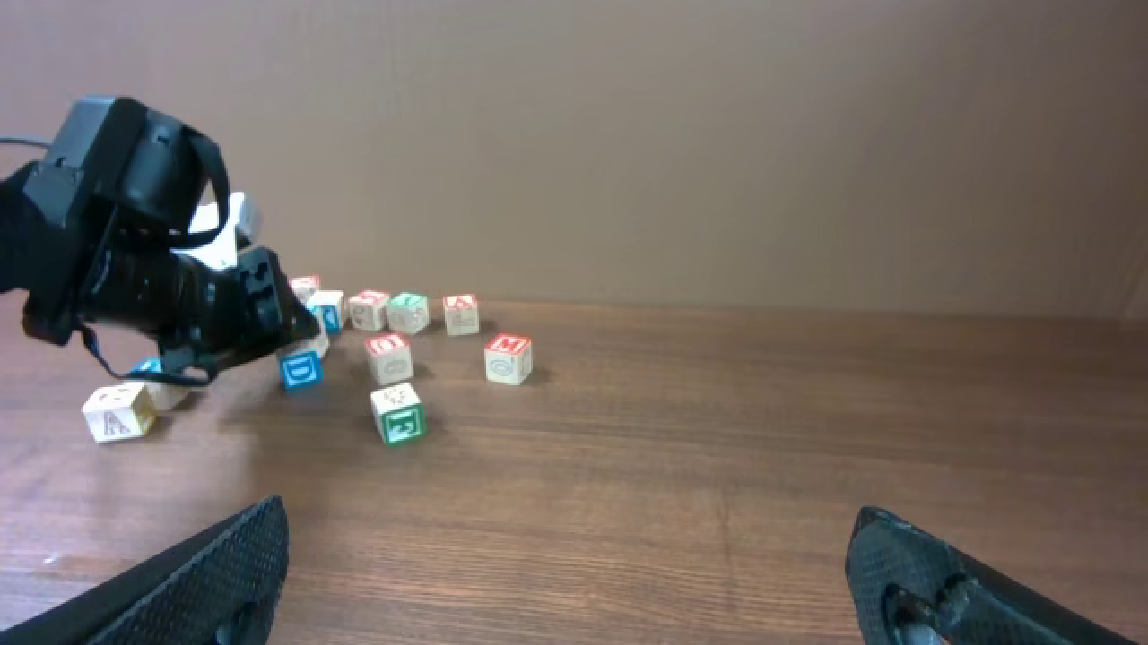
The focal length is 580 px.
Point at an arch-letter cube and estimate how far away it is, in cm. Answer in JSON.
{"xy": [512, 348], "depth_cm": 48.2}
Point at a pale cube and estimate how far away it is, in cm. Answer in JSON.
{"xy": [117, 409], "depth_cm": 40.7}
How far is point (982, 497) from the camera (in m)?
0.36
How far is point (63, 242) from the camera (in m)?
0.29
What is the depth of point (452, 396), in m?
0.47
